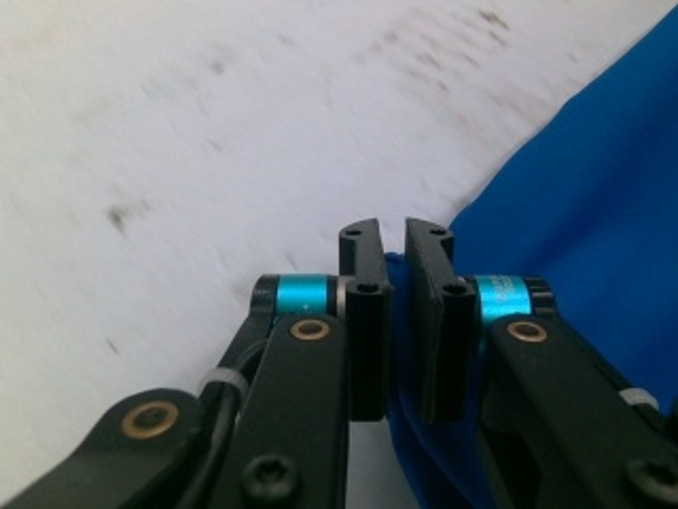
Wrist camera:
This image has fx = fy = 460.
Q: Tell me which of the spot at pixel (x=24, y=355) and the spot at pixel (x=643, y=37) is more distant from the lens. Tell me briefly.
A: The spot at pixel (x=643, y=37) is further away.
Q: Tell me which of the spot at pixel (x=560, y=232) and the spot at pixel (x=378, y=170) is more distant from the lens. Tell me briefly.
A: The spot at pixel (x=378, y=170) is further away.
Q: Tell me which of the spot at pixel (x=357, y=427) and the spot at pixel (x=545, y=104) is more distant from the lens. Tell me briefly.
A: The spot at pixel (x=545, y=104) is further away.
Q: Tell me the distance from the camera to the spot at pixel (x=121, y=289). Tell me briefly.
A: The camera is 13.6 centimetres from the spot at pixel (x=121, y=289).
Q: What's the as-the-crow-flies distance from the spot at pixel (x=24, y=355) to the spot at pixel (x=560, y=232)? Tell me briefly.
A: I get 15.1 centimetres.
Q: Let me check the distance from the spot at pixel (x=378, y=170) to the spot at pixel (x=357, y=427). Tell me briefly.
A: About 8.7 centimetres apart.
